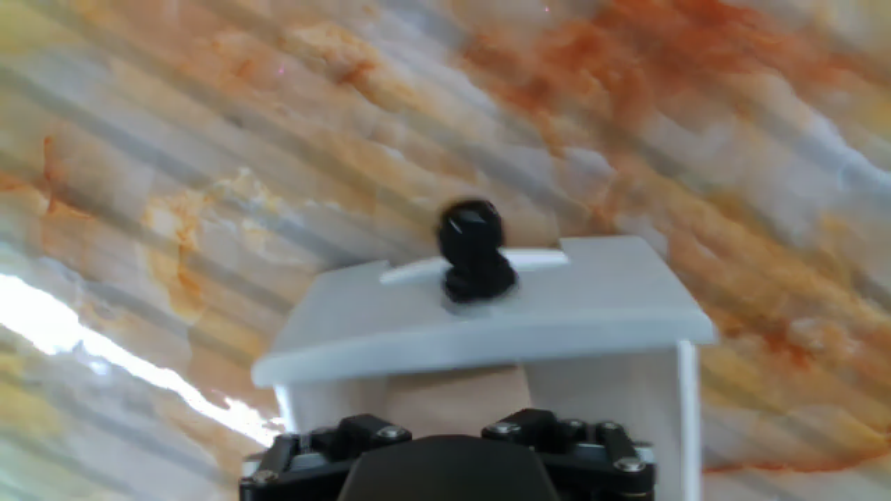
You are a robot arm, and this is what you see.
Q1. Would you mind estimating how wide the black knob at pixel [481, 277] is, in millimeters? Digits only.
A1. 22

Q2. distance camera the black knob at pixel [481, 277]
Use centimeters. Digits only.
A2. 23.4

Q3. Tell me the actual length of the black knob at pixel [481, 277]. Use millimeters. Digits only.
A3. 38

